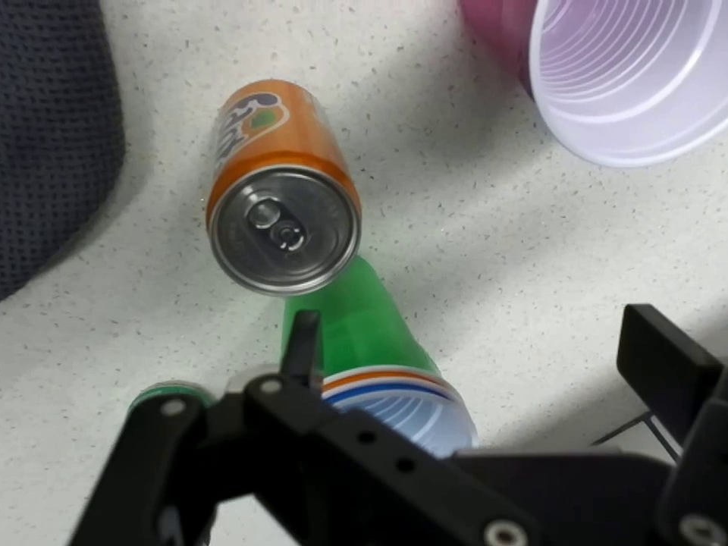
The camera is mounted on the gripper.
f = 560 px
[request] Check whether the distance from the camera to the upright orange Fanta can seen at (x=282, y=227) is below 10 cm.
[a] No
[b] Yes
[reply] [a] No
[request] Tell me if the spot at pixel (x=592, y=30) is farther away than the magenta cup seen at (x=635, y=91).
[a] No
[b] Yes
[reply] [b] Yes
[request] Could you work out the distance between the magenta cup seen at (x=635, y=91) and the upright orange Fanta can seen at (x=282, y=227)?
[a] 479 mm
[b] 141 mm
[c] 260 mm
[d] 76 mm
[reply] [b] 141 mm
